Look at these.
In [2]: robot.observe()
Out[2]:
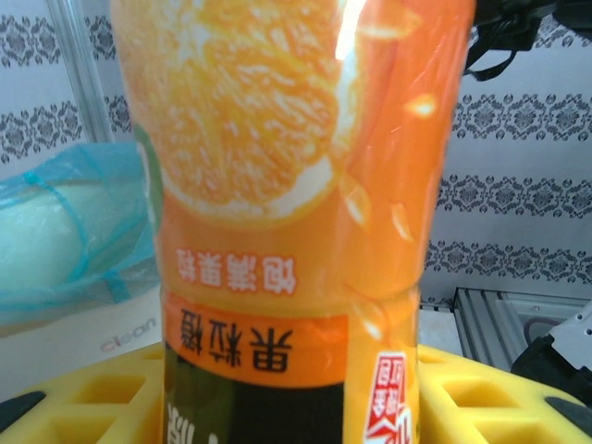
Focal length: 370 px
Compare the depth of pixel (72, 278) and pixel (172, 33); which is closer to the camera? pixel (172, 33)
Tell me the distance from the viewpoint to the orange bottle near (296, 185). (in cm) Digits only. 5.3
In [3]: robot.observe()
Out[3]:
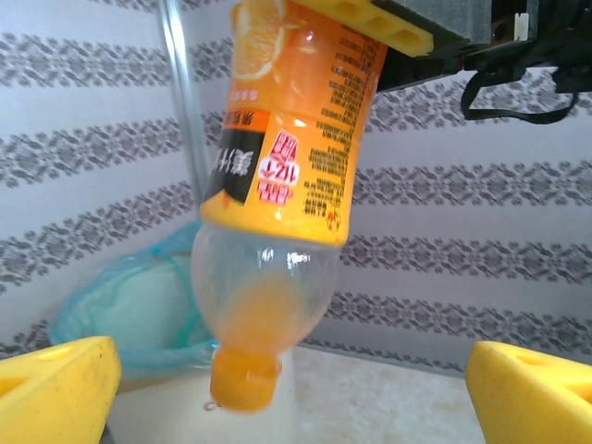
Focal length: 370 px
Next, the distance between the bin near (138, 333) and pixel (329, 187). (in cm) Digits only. 47.5
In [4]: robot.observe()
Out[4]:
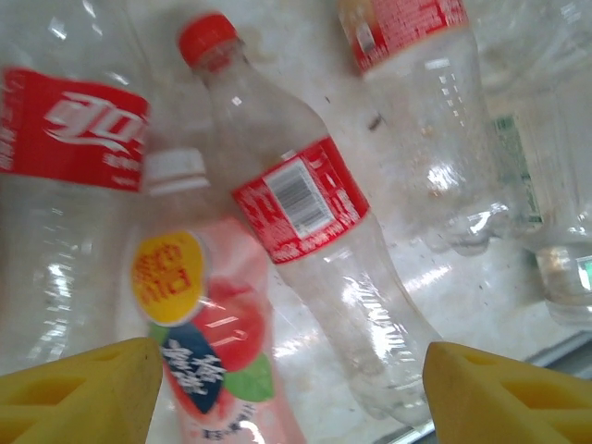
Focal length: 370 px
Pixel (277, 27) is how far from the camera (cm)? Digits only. 22.4
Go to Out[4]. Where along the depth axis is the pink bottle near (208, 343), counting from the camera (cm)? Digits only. 16.4
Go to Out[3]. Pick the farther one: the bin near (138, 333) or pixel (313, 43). bin near (138, 333)
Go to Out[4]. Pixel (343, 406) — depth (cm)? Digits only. 24.5
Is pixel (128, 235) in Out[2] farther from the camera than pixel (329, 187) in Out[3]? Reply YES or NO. YES.
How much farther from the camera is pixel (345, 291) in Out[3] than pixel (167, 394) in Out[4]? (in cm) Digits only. 55.8
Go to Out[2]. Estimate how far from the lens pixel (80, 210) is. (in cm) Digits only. 46.7
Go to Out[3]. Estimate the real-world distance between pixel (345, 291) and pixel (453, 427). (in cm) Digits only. 31.2
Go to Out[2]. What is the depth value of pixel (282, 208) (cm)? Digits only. 5.3
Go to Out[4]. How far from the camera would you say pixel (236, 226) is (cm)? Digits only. 18.0
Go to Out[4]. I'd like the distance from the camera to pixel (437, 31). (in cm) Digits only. 17.9
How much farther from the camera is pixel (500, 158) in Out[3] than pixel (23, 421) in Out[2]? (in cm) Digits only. 51.8
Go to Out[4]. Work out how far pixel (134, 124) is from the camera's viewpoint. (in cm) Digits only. 16.7
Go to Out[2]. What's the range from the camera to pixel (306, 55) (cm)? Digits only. 5.0
